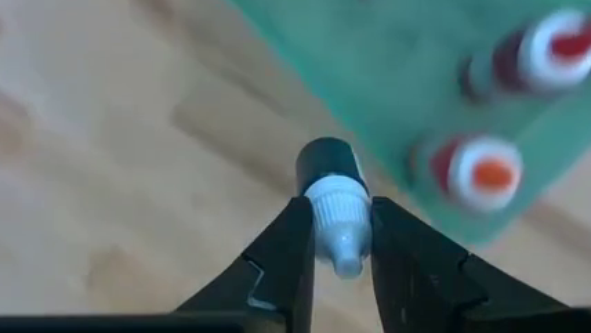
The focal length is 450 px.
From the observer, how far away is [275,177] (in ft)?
0.952

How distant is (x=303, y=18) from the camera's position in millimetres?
284

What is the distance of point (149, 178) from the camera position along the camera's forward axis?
0.297 metres

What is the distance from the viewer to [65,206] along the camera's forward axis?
30.2cm

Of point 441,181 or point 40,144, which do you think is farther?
point 40,144

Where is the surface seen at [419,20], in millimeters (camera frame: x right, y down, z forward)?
(78, -92, 278)

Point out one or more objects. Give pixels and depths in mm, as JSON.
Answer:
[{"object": "orange-capped bottle", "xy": [483, 170], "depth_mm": 182}, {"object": "green tray", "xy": [434, 37], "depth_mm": 278}, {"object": "red-capped bottle", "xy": [553, 49], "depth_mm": 179}, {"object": "small dark bottle", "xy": [334, 192], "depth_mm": 108}]

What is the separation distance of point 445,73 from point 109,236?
0.791 ft

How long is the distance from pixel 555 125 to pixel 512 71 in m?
0.099

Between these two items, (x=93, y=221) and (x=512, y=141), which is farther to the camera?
(x=93, y=221)

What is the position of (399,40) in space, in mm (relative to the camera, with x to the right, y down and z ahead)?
(66, -79, 279)

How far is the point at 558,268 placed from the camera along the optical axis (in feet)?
0.914

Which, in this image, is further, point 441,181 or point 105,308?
point 105,308

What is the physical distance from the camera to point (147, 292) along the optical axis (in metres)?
0.301

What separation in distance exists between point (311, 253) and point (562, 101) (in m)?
0.259

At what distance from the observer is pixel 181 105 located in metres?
0.293

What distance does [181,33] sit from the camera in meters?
0.291

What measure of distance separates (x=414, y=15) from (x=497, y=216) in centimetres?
13.6
